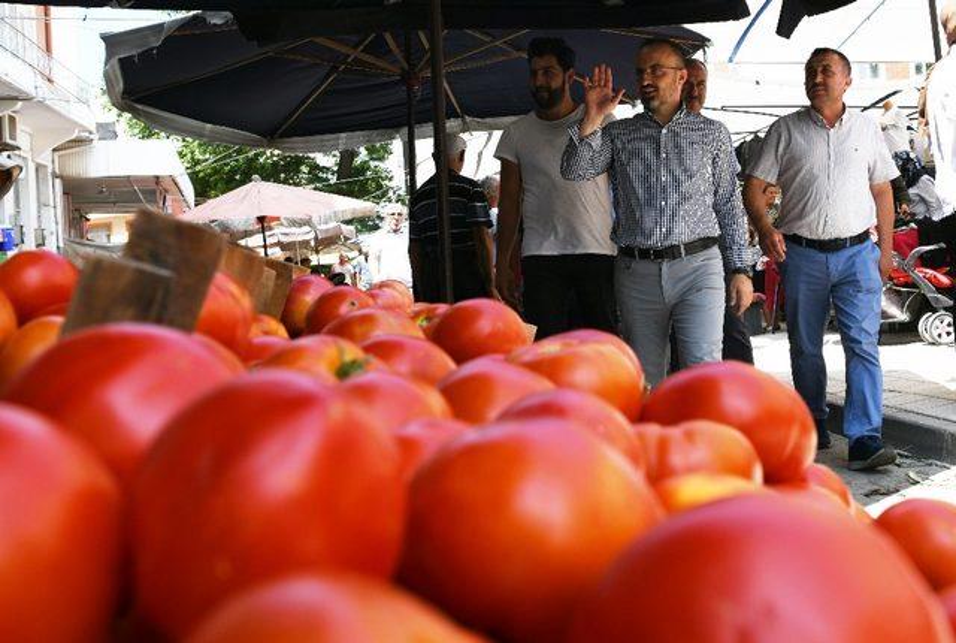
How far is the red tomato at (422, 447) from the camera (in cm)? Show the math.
Edges: (405, 478), (467, 425)
Real size ≈ 9.1 cm
Apparent size = √((467 - 405)² + (478 - 425)²) = 82 px
Focal length ≈ 1000 px
Depth = focal length · real size / apparent size = 1000 · 9.1 / 82 = 111.0 cm
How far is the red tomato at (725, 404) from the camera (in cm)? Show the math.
Edges: (658, 385), (814, 460)
Real size ≈ 27.0 cm
Apparent size = √((814 - 658)² + (460 - 385)²) = 173 px
Depth = focal length · real size / apparent size = 1000 · 27.0 / 173 = 156.1 cm
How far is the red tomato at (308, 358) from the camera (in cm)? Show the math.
Edges: (257, 367), (373, 362)
Real size ≈ 17.8 cm
Apparent size = √((373 - 257)² + (367 - 362)²) = 116 px
Depth = focal length · real size / apparent size = 1000 · 17.8 / 116 = 153.4 cm
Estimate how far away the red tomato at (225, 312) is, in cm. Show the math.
Edges: (238, 285), (216, 341)
Real size ≈ 10.4 cm
Apparent size = √((238 - 216)² + (341 - 285)²) = 60 px
Depth = focal length · real size / apparent size = 1000 · 10.4 / 60 = 173.3 cm
